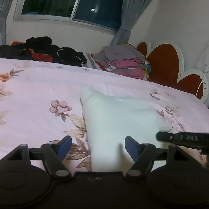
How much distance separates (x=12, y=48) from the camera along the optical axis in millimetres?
753

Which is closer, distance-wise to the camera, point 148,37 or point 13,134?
point 13,134

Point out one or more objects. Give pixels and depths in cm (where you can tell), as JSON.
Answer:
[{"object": "white garment", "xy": [118, 119]}, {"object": "floral bedspread", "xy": [28, 99], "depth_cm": 23.0}]

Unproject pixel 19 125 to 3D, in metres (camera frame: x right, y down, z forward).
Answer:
(-0.149, 0.036, 0.175)

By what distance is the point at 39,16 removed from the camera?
1214 mm

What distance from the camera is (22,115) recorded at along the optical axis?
19.3cm

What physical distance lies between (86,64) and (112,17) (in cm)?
100.6

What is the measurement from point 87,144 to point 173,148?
0.148m

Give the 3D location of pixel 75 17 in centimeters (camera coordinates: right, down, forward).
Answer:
(-40.9, -127.6, 141.7)

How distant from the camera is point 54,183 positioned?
4.8cm

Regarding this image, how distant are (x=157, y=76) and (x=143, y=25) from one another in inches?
39.42

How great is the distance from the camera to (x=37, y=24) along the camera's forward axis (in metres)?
1.246

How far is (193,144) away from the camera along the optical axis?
14.4 cm

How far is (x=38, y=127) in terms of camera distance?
0.621ft

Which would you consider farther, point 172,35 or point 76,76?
point 172,35

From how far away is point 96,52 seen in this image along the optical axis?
1.794 metres

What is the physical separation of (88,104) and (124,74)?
1.120 metres

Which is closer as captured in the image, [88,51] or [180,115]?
[180,115]
